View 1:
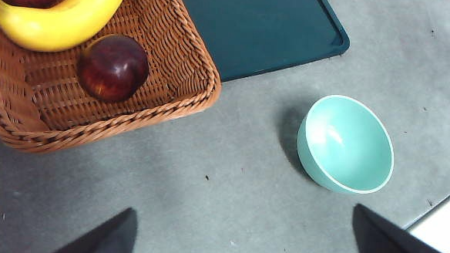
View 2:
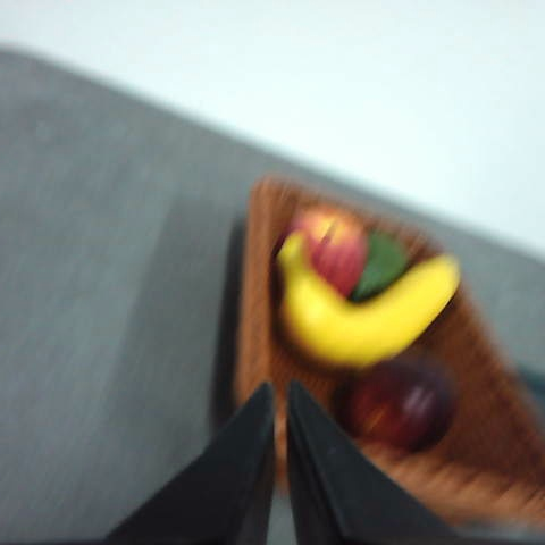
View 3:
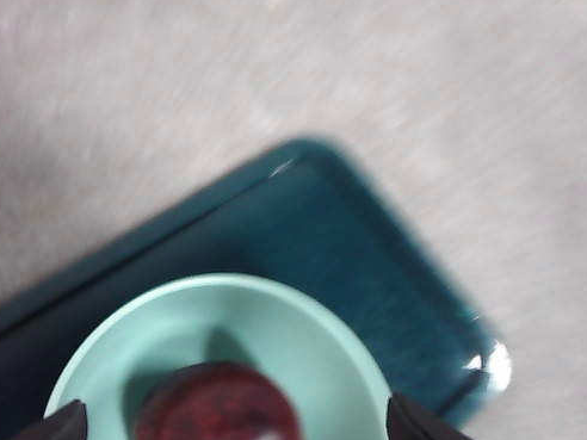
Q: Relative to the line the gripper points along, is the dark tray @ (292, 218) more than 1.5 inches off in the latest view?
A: no
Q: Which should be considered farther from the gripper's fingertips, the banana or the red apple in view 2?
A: banana
